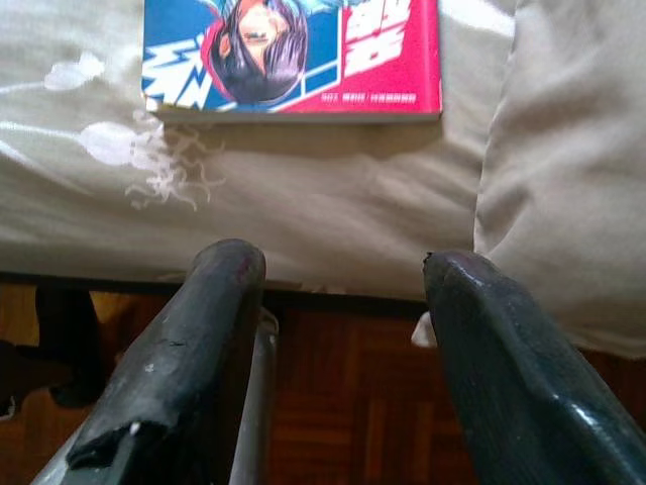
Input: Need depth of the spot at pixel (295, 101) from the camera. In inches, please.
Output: 8.0 in
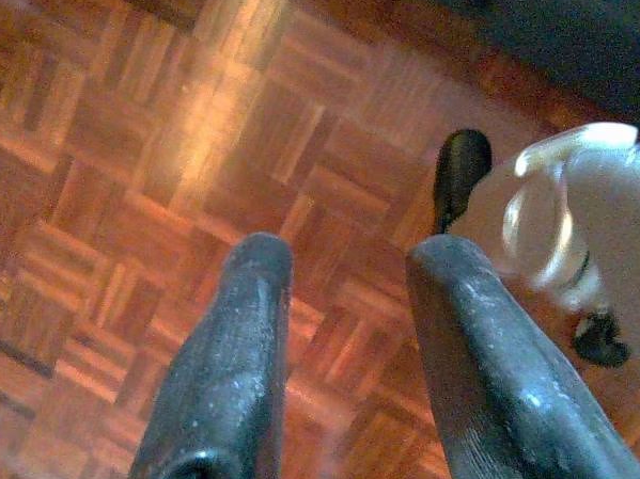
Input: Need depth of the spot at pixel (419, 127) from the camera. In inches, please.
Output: 24.9 in
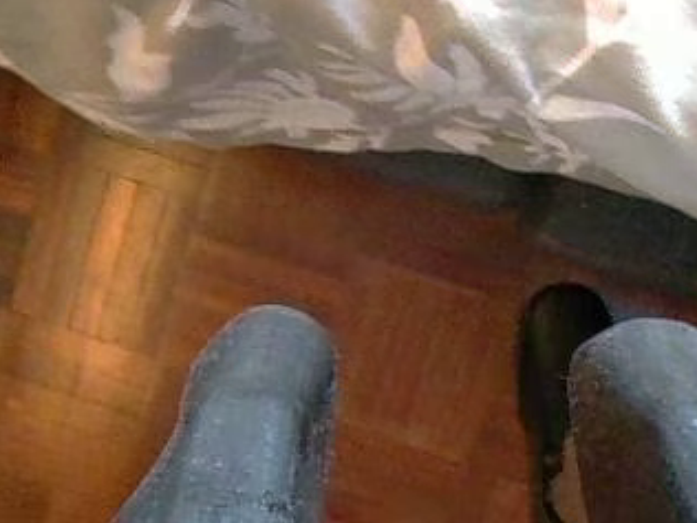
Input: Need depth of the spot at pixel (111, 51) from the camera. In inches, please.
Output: 12.0 in
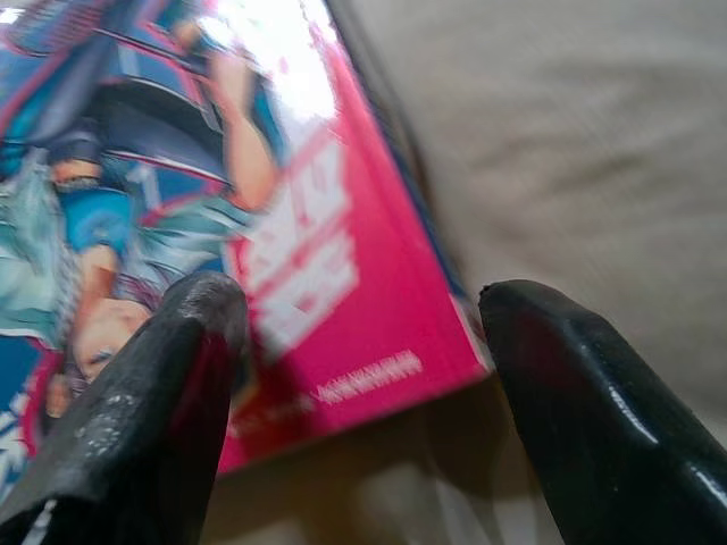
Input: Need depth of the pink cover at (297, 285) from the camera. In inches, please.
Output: 4.3 in
